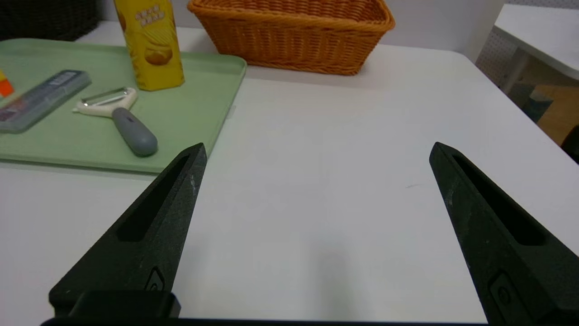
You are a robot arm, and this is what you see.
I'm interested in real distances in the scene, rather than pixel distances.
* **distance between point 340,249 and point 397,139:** 170 millimetres.
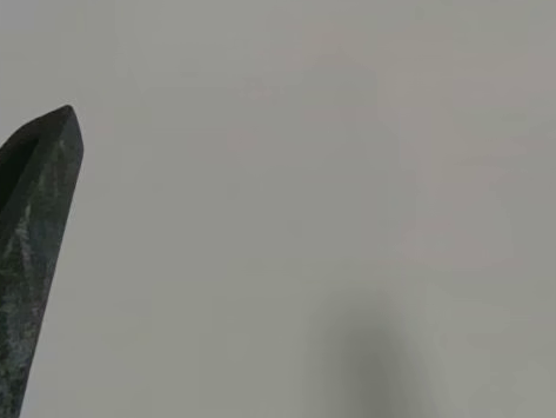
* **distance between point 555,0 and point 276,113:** 128 millimetres.
